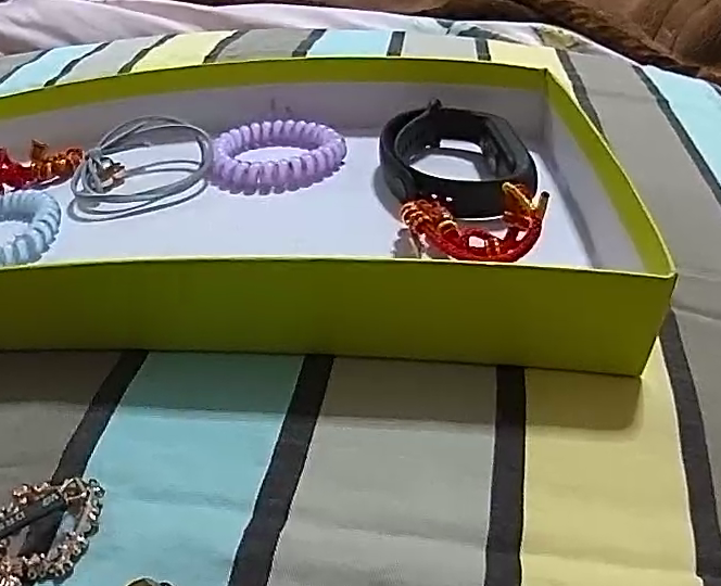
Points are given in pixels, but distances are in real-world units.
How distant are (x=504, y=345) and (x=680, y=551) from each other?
0.07 m

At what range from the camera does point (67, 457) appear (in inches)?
5.89

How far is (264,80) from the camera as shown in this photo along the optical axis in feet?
0.93

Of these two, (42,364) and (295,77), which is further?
(295,77)

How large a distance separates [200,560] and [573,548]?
0.08 meters

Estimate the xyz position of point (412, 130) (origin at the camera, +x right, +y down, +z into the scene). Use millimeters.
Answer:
(22, -63, 257)

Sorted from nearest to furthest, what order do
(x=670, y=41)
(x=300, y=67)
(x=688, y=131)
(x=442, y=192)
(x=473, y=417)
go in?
(x=473, y=417) < (x=442, y=192) < (x=300, y=67) < (x=688, y=131) < (x=670, y=41)

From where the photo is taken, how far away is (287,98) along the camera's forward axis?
28.6 centimetres

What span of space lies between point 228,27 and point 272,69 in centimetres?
35.1

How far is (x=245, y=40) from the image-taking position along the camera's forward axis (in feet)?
1.30

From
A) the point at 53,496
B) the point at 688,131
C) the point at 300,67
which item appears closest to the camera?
the point at 53,496

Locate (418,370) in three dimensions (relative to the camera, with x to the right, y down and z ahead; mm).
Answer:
(15, 20, 176)

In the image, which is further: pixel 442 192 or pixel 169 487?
pixel 442 192

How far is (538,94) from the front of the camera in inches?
10.87

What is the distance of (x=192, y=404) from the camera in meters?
0.17

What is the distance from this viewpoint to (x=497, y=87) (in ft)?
0.91

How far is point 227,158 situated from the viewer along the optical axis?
9.96 inches

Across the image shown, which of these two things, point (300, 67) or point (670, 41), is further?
point (670, 41)

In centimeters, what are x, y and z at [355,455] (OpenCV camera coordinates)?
(-0.1, 3.7, 15.3)

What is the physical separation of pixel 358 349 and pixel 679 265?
0.13 m

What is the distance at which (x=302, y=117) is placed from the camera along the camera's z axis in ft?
0.95

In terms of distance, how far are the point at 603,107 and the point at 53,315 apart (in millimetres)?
290

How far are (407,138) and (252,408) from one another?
0.14 meters
